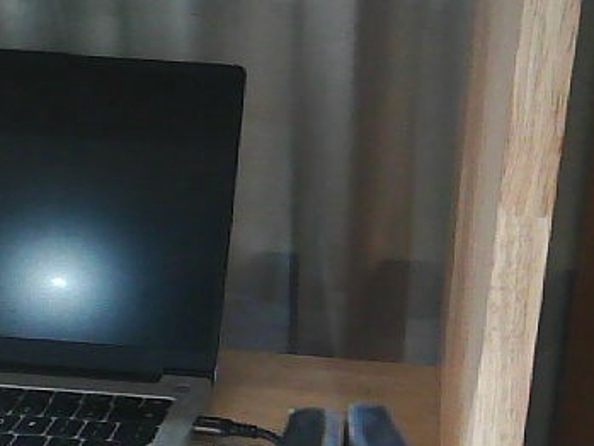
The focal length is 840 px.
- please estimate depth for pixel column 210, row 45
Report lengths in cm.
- 65.5 cm
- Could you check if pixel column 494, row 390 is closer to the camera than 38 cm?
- yes
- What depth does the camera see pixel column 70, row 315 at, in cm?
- 55.8 cm
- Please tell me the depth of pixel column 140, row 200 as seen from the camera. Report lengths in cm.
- 57.5 cm
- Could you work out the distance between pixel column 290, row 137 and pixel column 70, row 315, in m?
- 0.221 m
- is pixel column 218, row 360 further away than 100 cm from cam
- no
